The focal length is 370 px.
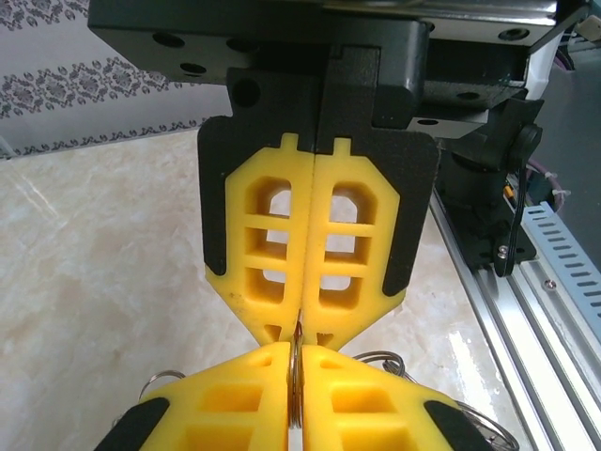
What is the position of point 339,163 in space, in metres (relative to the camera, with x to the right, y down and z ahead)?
(0.010, -0.014, 0.081)

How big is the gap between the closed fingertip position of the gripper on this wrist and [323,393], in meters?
0.027

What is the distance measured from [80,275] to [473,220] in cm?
46.7

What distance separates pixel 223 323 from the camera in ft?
1.248

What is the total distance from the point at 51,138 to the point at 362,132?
802mm

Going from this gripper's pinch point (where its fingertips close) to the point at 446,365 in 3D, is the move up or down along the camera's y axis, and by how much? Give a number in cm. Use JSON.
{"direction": "down", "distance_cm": 8.6}

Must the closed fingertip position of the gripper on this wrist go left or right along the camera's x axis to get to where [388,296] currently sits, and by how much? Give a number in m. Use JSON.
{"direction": "right", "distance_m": 0.023}

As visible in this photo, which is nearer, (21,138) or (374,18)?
(374,18)

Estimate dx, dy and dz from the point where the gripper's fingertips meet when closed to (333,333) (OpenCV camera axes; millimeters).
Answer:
(10, -7, 4)

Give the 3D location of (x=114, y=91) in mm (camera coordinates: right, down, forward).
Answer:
(-316, -240, 642)

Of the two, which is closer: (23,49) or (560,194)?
(560,194)

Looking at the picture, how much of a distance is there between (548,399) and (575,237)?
185 millimetres

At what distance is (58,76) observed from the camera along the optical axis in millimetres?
616

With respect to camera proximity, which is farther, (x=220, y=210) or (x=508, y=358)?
(x=508, y=358)

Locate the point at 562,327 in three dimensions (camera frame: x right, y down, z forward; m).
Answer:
(0.243, 0.090, 0.331)

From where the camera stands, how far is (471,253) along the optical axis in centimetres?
38.5

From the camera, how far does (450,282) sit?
37.6 cm

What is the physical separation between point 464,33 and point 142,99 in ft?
2.225

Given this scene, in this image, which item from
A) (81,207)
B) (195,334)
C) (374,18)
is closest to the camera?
(374,18)

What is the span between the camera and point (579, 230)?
39.4cm

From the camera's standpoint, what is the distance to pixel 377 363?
33.3 cm

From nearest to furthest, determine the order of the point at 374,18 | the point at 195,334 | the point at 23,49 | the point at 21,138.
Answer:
the point at 374,18, the point at 195,334, the point at 23,49, the point at 21,138

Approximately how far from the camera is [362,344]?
347mm

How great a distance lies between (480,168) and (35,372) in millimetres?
503

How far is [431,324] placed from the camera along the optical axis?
35.0cm

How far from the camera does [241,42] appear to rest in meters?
0.080

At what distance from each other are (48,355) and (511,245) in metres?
0.490
